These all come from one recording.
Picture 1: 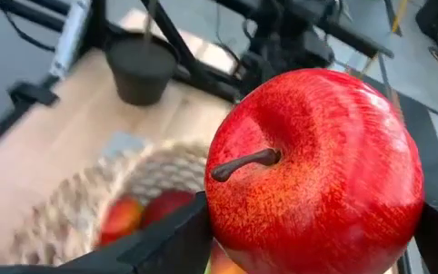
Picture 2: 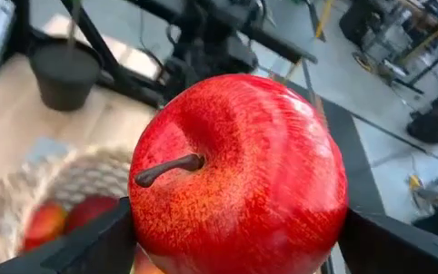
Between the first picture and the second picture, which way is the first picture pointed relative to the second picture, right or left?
left
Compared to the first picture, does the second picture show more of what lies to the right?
yes
